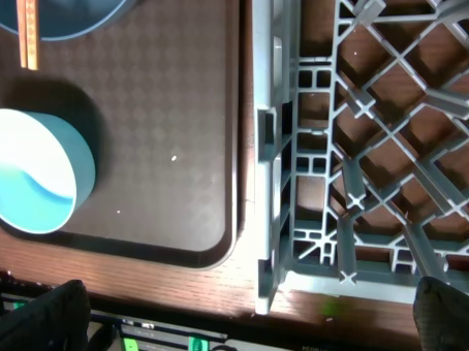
### From the black tray at 135,81, is the light-blue bowl at 71,17 down or up in the frame?
a. up b. down
a. up

### Seen in this image, does the gripper lie left or right of the black tray at 135,81?
a. right b. left
a. right

### Picture the gripper moving 380 mm forward the way it points: would its fingertips end up past the light-blue bowl at 71,17?
a. No b. Yes
b. Yes

